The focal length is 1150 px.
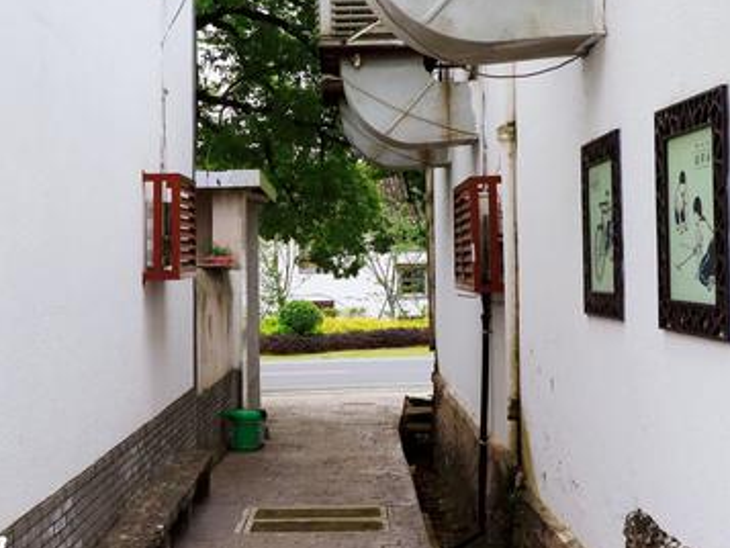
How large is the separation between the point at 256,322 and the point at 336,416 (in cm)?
174

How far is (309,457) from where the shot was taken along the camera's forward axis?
12621 millimetres

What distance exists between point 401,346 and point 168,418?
63.3ft

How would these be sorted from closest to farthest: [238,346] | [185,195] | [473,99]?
1. [185,195]
2. [473,99]
3. [238,346]

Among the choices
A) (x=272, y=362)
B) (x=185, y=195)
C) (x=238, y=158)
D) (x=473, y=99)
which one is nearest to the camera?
(x=185, y=195)

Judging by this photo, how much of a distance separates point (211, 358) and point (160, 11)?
4.23m

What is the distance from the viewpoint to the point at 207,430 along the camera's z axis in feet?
39.9

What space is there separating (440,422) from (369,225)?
4288mm

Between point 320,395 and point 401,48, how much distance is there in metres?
9.62

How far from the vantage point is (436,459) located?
49.4 ft

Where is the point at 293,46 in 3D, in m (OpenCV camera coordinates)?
(-1.03, -3.28, 16.32)

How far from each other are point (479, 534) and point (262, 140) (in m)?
8.49

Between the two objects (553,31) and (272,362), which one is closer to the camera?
(553,31)

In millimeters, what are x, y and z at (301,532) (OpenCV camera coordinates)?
(-487, 1981, 8898)

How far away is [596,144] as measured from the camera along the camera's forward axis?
6.19 m

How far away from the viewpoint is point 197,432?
37.9 feet

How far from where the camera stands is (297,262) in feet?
114

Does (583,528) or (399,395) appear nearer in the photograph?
(583,528)

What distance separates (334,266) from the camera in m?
24.9

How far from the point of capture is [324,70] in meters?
12.1

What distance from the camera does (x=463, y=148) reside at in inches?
494

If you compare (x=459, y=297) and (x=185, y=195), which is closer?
(x=185, y=195)

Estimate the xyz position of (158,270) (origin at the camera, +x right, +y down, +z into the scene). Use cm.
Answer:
(-160, -2, 887)
